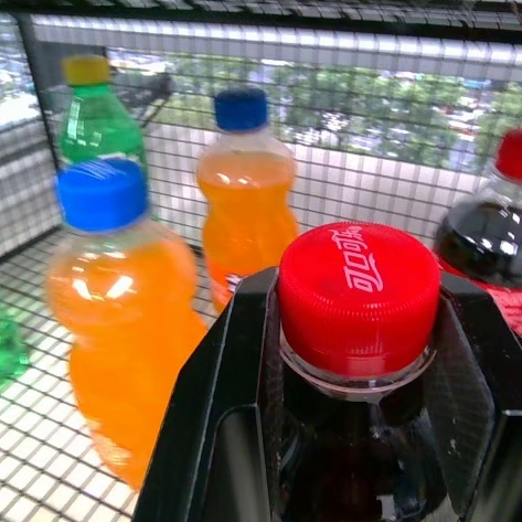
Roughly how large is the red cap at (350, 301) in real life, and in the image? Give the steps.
True span ≈ 2.7 cm
Edge pixels: (279, 301), (437, 301)
Apparent span = 437 - 279 = 158 px
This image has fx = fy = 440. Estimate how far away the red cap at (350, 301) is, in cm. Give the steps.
Depth = focal length * true span / apparent span = 440 * 2.7 / 158 = 7.5 cm
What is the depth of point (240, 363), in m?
0.064
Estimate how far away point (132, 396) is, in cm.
17.3
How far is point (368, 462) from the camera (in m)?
0.082
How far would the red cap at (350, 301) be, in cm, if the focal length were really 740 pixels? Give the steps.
Depth = focal length * true span / apparent span = 740 * 2.7 / 158 = 12.6 cm
